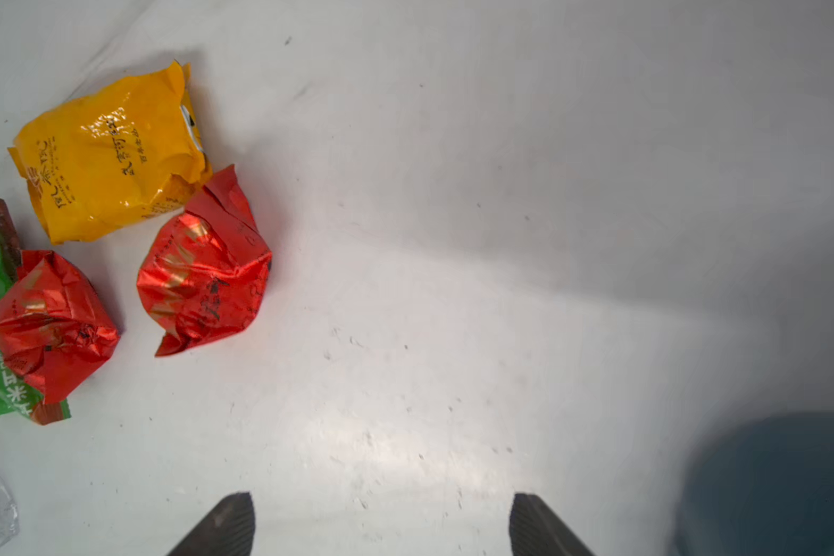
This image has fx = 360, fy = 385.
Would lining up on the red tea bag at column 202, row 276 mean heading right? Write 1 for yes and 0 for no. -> 0
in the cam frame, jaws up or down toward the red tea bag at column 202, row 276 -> up
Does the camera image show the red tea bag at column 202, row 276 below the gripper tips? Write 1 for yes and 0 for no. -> 0
